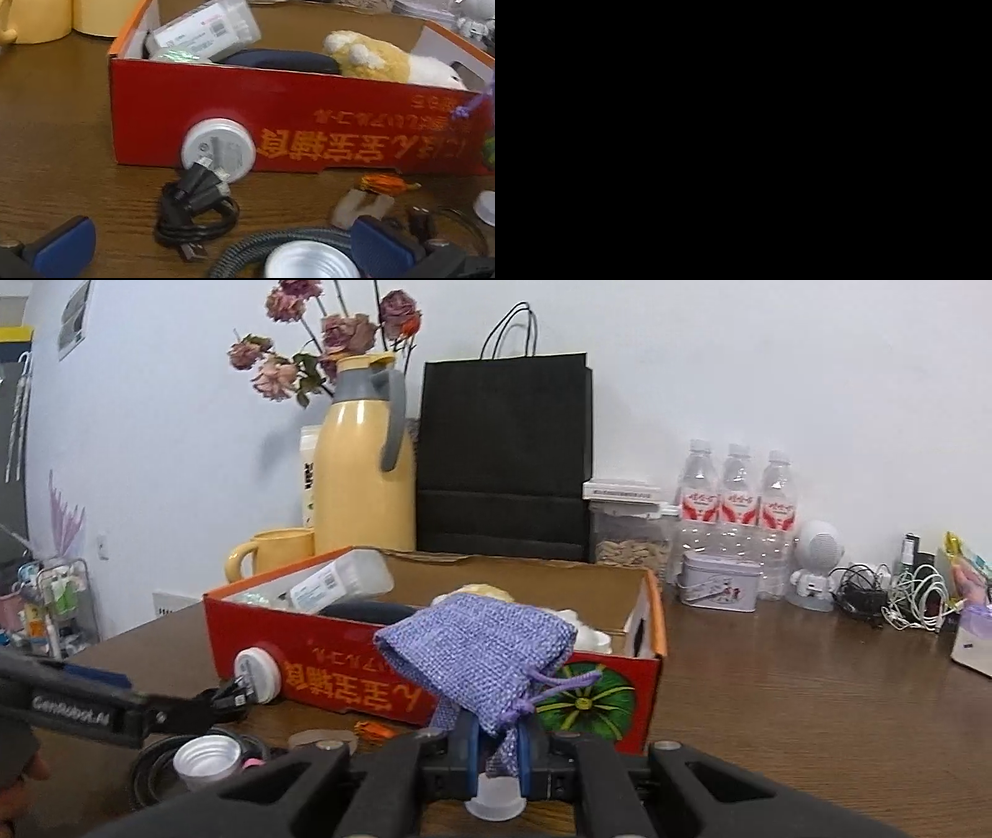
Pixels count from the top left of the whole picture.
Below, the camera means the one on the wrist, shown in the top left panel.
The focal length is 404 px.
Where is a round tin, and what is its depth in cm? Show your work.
Location: (219, 150)
Edge pixels: (185, 135), (254, 160)
Size in pixels = sqrt((254 - 185)**2 + (160 - 135)**2) = 73 px
True size ~ 4.2 cm
Depth = focal length * true size / size in pixels = 404 * 4.2 / 73 = 23.2 cm
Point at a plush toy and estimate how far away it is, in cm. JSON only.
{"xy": [377, 56], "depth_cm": 28.8}
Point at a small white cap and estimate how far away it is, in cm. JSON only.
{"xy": [493, 208], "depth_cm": 21.8}
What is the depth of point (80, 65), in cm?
38.2
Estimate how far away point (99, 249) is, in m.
0.182
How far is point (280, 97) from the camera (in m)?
0.222
